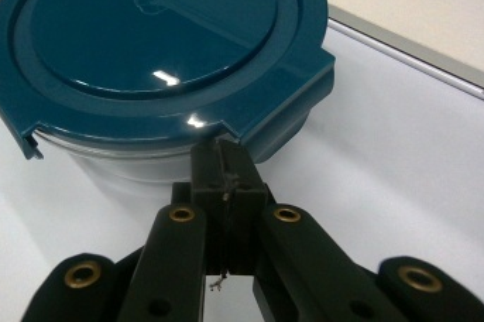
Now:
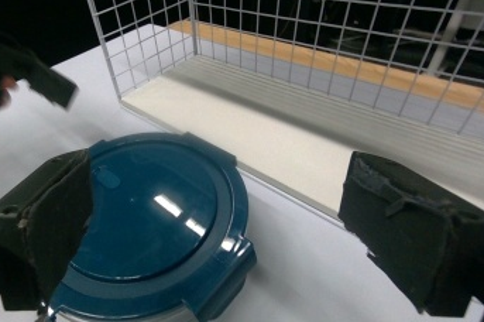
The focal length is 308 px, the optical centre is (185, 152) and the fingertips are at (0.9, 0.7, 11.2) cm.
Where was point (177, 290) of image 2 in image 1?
[218, 110]
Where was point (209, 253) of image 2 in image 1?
[268, 65]
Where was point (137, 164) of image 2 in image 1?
out of view
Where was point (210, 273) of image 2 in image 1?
[268, 90]
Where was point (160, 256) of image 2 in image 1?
[191, 66]
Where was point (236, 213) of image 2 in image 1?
[307, 20]
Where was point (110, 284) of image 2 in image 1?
[116, 100]
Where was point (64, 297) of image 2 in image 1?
[47, 114]
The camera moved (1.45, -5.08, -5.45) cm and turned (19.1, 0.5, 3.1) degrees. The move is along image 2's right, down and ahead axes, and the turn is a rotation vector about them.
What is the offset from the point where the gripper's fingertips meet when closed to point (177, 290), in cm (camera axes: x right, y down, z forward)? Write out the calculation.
In image 1: (218, 110)
Lens distortion: small
Without the rotation = (218, 110) rotated by (-19.1, -0.5, -3.1) degrees = (216, 212)
Shift in y = 212 - 290 = -78 px
Pixels from centre = 212 - 152 = 60 px
Depth = (focal length * move down - pixels from centre * move ahead) / shift = (308 * (-5.08) - 60 * (-5.45)) / (-78) = (-1564.64 - (-327)) / (-78) = -1237.64 / (-78) = 15.9 cm
Right of the camera = (x - centre x) * depth / focal length = (177 - 185) * 15.9 / 308 = -0.4 cm
Down from the camera = (y - centre y) * depth / focal length = (290 - 152) * 15.9 / 308 = 7.1 cm
Offset = (right, down, depth) - fingertips = (-0.4, 7.1, 15.9) - (0.9, 0.7, 11.2) = (-1.3, 6.4, 4.7) cm
Between the fingers? no
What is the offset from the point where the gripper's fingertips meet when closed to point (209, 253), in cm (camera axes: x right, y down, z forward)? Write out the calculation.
In image 1: (268, 65)
Lens distortion: small
Without the rotation = (268, 65) rotated by (-19.1, -0.5, -3.1) degrees = (260, 166)
Shift in y = 166 - 253 = -87 px
Pixels from centre = 166 - 152 = 14 px
Depth = (focal length * move down - pixels from centre * move ahead) / shift = (308 * (-5.08) - 14 * (-5.45)) / (-87) = (-1564.64 - (-76.3)) / (-87) = -1488.34 / (-87) = 17.1 cm
Right of the camera = (x - centre x) * depth / focal length = (209 - 185) * 17.1 / 308 = 1.3 cm
Down from the camera = (y - centre y) * depth / focal length = (253 - 152) * 17.1 / 308 = 5.6 cm
Offset = (right, down, depth) - fingertips = (1.3, 5.6, 17.1) - (0.9, 0.7, 11.2) = (0.4, 4.9, 5.9) cm
Between the fingers? no
